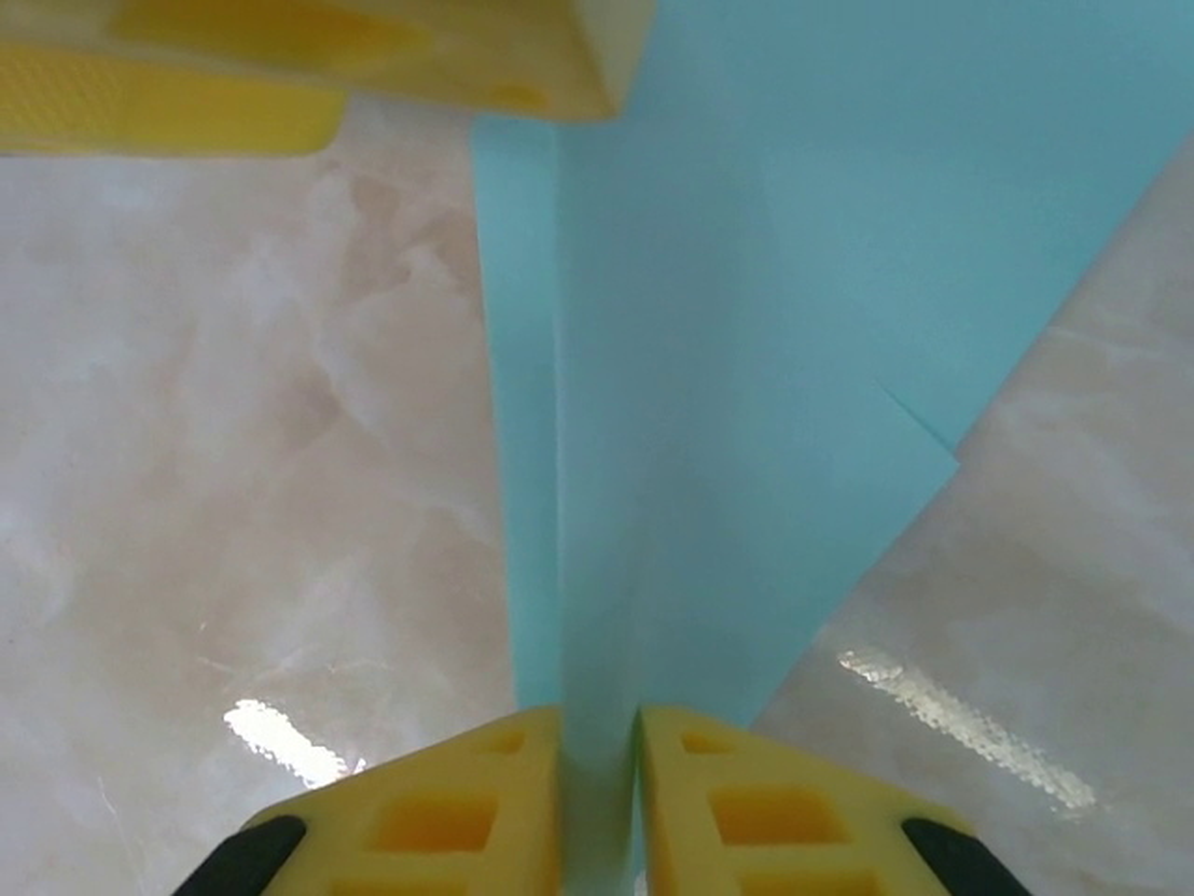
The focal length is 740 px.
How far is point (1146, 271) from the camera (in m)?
0.11
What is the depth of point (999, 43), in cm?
11.6
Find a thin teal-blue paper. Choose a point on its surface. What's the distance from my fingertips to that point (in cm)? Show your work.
Where the fingertips would meet: pixel (602, 733), depth ≈ 9.3 cm
Thin teal-blue paper: pixel (773, 280), depth ≈ 11.7 cm
Ahead = object depth - fingertip depth = 11.7 - 9.3 = 2.4 cm
Right of the fingertips ≈ 2.7 cm
Down from the fingertips ≈ -6.3 cm
Total distance = √(ahead² + right² + down²) = √(2.4² + 2.7² + (-6.3)²) = 7.3 cm
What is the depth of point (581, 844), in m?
0.08
